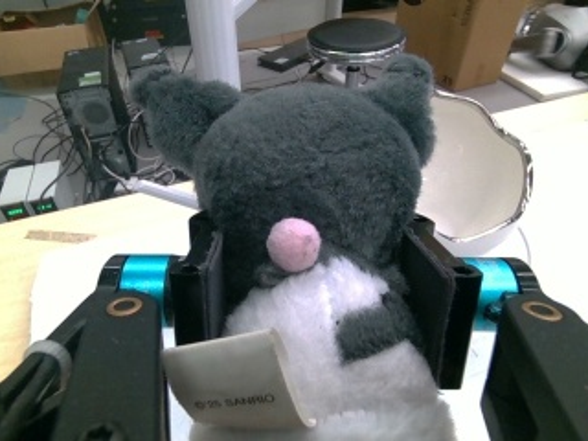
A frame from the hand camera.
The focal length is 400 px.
* **true distance the spot at pixel (522, 160) to the spot at pixel (531, 35) (centimeters):** 247
* **farther item, the spot at pixel (535, 206) vs the spot at pixel (109, 337):** spot at pixel (535, 206)
* **straight-line distance the spot at pixel (346, 384) to the spot at pixel (491, 300) (centimeters):** 3
* **the spot at pixel (531, 35) depth (from camera) (centimeters):** 225
* **larger camera distance the spot at pixel (346, 384) or the spot at pixel (522, 160):** spot at pixel (522, 160)
* **point-to-point distance the spot at pixel (535, 206)–the spot at pixel (109, 337) (centimeters):** 40
* **the spot at pixel (491, 300) depth (from camera) (centimeters):** 8
* **measured depth of the spot at pixel (315, 309) (centimeters):** 8
